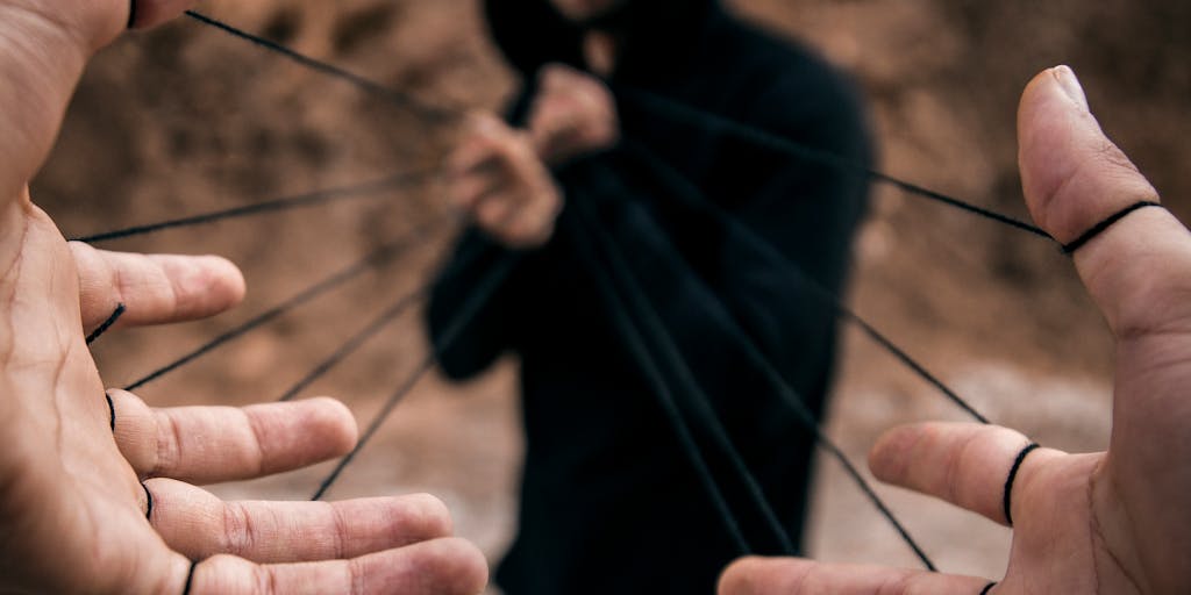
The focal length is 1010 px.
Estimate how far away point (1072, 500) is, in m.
0.217
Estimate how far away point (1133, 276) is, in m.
0.208
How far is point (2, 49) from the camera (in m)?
0.208
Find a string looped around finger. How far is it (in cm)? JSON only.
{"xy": [1105, 226], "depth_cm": 21.6}
